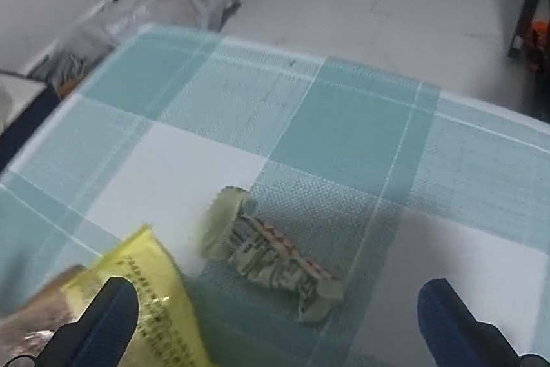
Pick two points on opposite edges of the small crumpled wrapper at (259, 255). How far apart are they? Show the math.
Physical span ≈ 6.5 cm
Edges: (209, 208), (324, 318)
Span in pixels = √((324 − 209)² + (318 − 208)²) = 159 px
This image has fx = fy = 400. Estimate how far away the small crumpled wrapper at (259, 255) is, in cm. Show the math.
Distance = focal length × physical span / span in pixels = 400 × 6.5 / 159 = 16.4 cm
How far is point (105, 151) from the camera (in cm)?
21.1
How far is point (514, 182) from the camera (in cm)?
17.2
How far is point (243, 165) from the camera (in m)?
0.195
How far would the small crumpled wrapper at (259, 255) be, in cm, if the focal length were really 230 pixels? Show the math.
Distance = focal length × physical span / span in pixels = 230 × 6.5 / 159 = 9.4 cm
